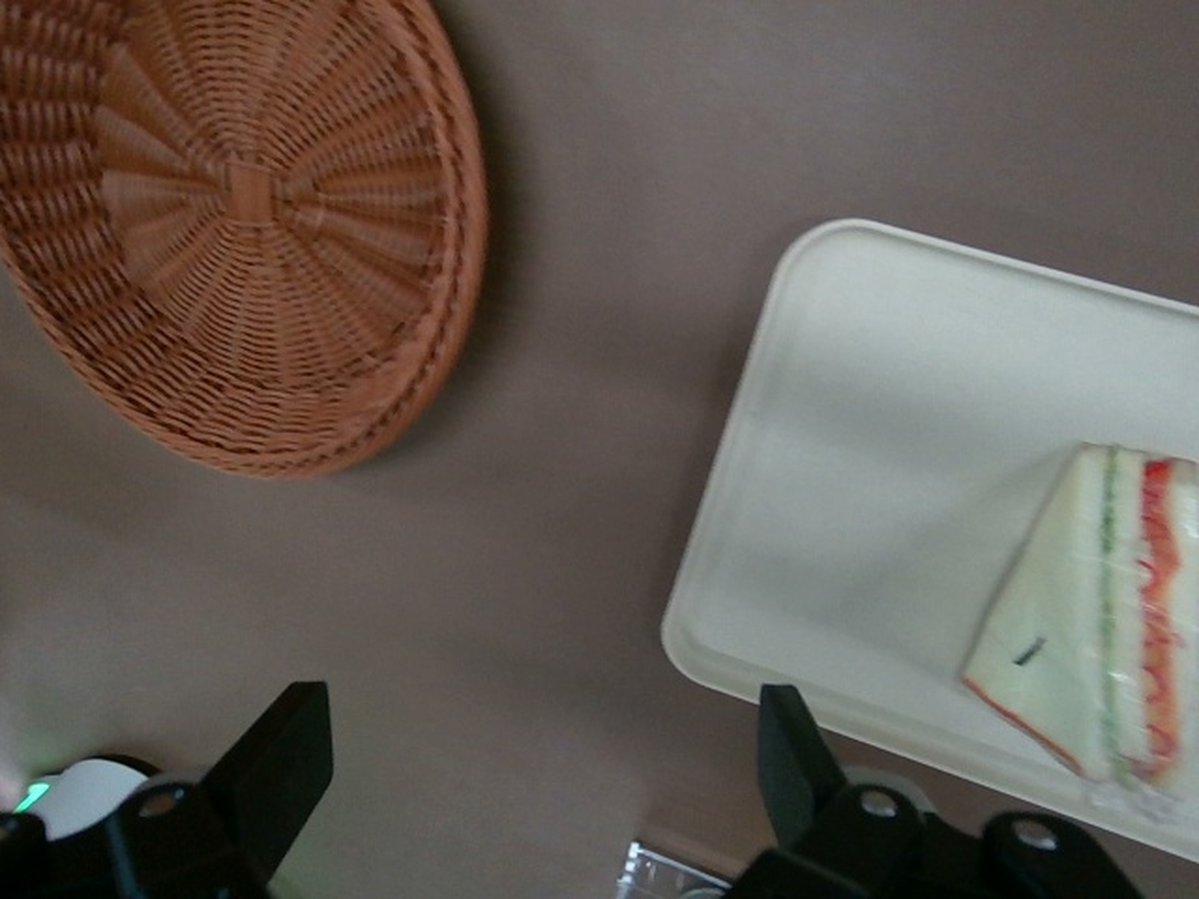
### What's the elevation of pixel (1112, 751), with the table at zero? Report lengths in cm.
It's 8.4 centimeters up.

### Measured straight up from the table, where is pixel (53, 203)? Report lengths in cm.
It's 3.0 centimeters up.

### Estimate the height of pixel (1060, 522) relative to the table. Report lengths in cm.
It's 1.9 centimeters up.

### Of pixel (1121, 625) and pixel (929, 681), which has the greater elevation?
Pixel (1121, 625) is higher.

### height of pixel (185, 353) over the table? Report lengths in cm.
It's 1.6 centimeters up.

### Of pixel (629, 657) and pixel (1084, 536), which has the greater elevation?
It's pixel (1084, 536).

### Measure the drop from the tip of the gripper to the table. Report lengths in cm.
The drop is 23.8 centimeters.

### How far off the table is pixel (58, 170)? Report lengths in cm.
It's 2.6 centimeters up.

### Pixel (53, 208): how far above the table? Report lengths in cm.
Its height is 3.1 centimeters.

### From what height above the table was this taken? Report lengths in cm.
The camera is at 36.5 centimeters.

